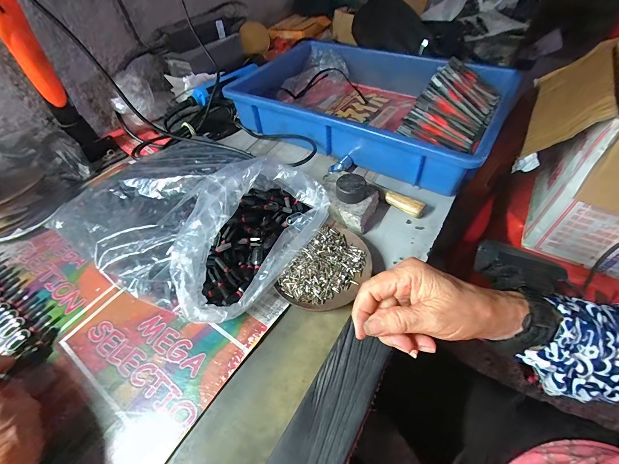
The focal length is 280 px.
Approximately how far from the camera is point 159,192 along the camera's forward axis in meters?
0.368

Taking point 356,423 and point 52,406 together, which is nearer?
point 356,423

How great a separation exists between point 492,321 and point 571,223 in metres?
0.330

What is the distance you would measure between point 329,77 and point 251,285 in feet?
1.743

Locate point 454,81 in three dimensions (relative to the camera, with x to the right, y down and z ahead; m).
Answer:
(0.233, -0.242, 0.458)

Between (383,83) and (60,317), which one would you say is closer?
(60,317)

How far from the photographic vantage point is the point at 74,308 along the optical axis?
0.331 m

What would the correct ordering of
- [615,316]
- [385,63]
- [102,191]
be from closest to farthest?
[615,316]
[102,191]
[385,63]

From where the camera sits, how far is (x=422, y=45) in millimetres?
669

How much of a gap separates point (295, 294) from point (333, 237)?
3.42 inches

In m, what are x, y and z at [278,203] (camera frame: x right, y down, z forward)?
(-0.042, -0.039, 0.383)

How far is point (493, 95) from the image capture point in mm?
489

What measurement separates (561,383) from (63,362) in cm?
48.3

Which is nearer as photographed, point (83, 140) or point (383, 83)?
point (83, 140)

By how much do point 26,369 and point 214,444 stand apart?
0.687 feet

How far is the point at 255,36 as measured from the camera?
64.0 centimetres

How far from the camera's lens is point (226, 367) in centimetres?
27.4

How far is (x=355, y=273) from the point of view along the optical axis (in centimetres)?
32.3

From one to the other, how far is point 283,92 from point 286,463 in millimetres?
566

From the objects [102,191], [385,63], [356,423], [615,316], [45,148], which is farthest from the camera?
[385,63]

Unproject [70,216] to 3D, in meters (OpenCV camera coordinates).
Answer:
(-0.311, -0.020, 0.371)

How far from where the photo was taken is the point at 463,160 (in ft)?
1.108

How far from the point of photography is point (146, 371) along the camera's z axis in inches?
10.95
